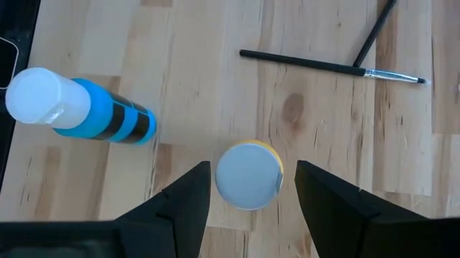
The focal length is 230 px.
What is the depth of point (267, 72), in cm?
20.0
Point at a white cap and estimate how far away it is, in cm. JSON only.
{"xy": [47, 99], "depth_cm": 10.5}
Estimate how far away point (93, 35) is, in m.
0.218
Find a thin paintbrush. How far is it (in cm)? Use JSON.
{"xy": [317, 64], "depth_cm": 19.4}
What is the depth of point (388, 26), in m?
0.197
